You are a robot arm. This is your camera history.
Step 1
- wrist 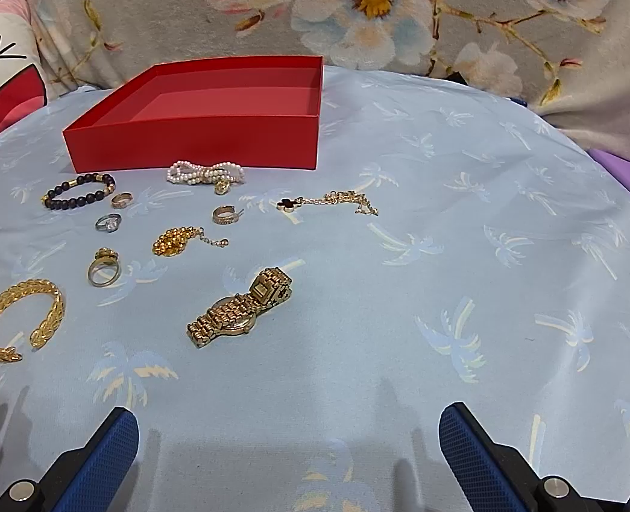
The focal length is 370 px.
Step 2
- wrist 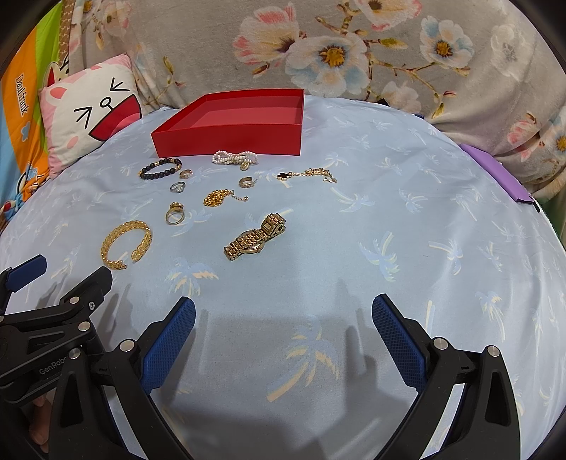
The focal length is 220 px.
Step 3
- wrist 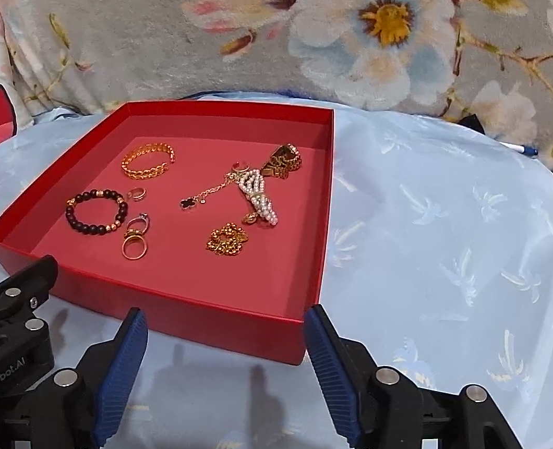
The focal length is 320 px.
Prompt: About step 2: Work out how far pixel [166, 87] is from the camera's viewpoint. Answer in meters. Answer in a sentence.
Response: Pixel [166, 87] appears at a camera distance of 0.501m.

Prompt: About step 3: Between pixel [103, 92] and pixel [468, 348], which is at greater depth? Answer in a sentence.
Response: Between pixel [468, 348] and pixel [103, 92], the one that lies farther from the camera is pixel [103, 92].

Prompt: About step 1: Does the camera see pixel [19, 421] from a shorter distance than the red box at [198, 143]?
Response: Yes

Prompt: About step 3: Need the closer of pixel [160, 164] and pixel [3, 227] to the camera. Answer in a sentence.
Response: Between pixel [160, 164] and pixel [3, 227], the one closer to the camera is pixel [3, 227].

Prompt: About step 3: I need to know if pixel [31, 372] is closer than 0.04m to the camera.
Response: No

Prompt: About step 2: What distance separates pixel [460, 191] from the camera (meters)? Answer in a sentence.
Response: Seen from the camera, pixel [460, 191] lies at a depth of 0.250m.

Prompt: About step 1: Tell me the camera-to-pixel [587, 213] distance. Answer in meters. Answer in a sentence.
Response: The z-distance from the camera to pixel [587, 213] is 0.313m.

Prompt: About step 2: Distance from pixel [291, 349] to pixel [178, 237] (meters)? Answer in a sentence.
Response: Measured point to point, pixel [178, 237] and pixel [291, 349] are 0.136m apart.

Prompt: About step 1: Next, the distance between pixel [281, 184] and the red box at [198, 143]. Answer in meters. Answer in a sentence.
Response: Measured point to point, pixel [281, 184] and the red box at [198, 143] are 0.083m apart.

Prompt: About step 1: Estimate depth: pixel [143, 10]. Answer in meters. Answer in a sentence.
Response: The camera is separated from pixel [143, 10] by 0.491m.

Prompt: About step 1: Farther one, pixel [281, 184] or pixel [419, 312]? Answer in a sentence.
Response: As for pixel [281, 184] and pixel [419, 312], the farther away is pixel [281, 184].

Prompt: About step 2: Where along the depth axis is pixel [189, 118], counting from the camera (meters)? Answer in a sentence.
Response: The z-distance from the camera to pixel [189, 118] is 0.390m.

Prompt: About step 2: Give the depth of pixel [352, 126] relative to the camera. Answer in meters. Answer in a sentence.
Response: Pixel [352, 126] sits 0.380m from the camera.

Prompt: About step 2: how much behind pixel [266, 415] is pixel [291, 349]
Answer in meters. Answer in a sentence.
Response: Measured from the camera, pixel [291, 349] sits behind pixel [266, 415] by 0.030m.

